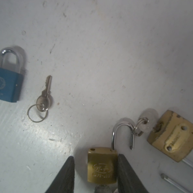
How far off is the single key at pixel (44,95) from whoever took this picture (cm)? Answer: 9 cm.
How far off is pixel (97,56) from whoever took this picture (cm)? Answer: 9 cm.
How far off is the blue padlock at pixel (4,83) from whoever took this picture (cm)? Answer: 9 cm.
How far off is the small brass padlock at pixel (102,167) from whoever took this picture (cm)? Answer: 8 cm.
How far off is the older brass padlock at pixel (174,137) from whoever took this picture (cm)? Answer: 8 cm.
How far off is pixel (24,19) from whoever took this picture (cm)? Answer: 10 cm.
